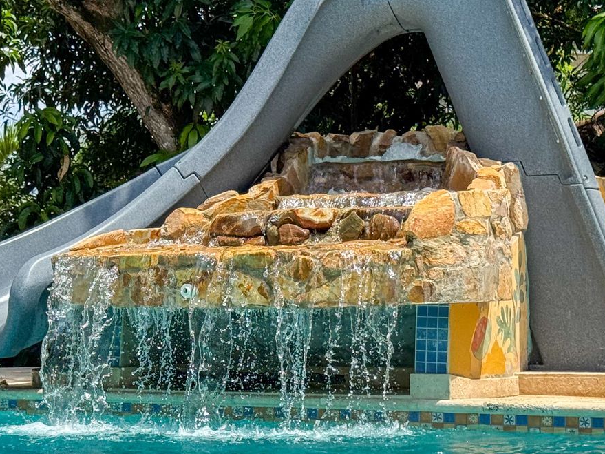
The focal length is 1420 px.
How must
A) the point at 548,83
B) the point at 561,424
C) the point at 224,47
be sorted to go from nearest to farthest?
1. the point at 561,424
2. the point at 548,83
3. the point at 224,47

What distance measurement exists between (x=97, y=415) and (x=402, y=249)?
8.13 feet

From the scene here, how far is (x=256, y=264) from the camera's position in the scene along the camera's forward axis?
9.37 m

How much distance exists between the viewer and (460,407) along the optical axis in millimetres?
9393

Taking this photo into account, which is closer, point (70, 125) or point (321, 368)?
point (321, 368)

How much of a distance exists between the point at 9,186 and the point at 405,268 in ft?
24.9

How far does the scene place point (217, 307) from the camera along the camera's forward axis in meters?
9.47

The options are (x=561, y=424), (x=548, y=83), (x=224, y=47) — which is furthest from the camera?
(x=224, y=47)

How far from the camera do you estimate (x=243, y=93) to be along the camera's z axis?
12094 millimetres

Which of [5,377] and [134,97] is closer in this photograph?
[5,377]

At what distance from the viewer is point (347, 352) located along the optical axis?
10402 mm

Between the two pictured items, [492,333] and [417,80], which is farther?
[417,80]

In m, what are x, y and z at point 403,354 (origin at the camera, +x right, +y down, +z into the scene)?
(0.75, 0.94, 10.56)

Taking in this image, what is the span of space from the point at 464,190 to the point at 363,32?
2352 millimetres

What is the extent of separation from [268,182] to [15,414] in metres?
2.87

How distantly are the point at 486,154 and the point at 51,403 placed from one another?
12.5 feet

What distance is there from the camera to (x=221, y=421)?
9630 millimetres

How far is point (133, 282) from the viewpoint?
966 cm

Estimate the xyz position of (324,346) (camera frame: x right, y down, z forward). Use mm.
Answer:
(161, 867, 10358)

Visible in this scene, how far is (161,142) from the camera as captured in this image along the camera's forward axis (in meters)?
14.2

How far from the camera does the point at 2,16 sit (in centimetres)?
1725

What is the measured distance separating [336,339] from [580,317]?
1.80 metres

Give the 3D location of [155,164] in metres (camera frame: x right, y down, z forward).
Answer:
(-1.35, -0.57, 13.11)
